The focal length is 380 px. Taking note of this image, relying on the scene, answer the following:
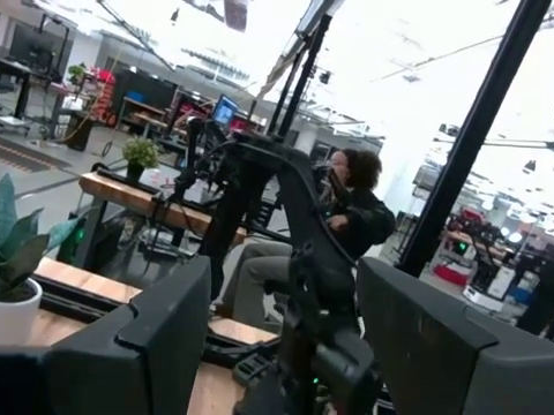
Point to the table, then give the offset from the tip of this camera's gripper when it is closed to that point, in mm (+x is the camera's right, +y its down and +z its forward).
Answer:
[187,218], offset (-421, 31, 1605)

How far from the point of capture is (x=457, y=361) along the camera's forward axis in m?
0.06

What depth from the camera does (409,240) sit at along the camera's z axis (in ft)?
2.33

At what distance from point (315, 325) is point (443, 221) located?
0.36 metres

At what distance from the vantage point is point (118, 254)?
2.48m

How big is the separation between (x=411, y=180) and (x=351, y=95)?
1356 millimetres

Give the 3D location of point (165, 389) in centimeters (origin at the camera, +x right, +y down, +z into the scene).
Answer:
(-1.9, 3.1, 6.2)

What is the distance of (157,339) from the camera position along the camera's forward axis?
0.06m

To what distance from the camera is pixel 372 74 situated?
15.937 feet

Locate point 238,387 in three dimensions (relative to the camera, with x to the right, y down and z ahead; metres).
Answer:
(-0.070, 0.326, 0.666)

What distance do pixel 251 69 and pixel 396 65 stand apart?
1.85 metres

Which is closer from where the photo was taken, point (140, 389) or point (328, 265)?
point (140, 389)

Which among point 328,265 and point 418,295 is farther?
point 328,265

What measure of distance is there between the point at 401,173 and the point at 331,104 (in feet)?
4.20

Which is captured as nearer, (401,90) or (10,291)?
(10,291)

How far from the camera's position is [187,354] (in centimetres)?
7.5

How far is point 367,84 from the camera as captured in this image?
4.90 metres

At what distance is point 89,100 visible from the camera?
487.1cm
